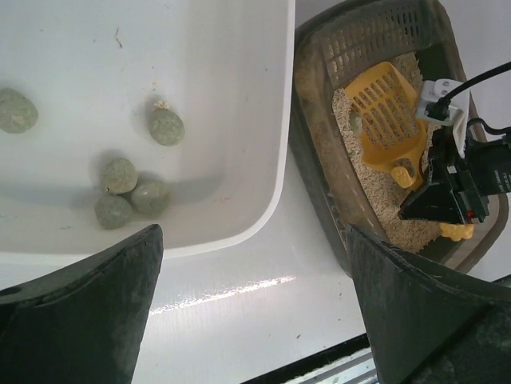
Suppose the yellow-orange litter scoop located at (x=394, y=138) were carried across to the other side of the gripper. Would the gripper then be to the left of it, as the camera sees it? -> No.
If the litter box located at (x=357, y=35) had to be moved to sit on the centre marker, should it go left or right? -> Left.
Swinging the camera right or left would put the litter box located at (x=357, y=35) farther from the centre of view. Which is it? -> Left.
